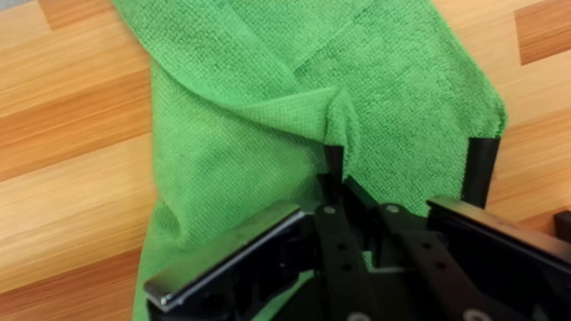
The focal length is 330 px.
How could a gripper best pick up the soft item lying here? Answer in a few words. Pinch a raised fold or corner, then lift gently.
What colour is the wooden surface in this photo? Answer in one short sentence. The wooden surface is light brown, with some darker orange-brown strips.
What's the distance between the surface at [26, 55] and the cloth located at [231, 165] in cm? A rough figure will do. About 11 cm apart.
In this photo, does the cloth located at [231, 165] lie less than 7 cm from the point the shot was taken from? No.
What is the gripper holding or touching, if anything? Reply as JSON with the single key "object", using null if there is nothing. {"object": "green cloth"}
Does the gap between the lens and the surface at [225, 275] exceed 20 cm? No.
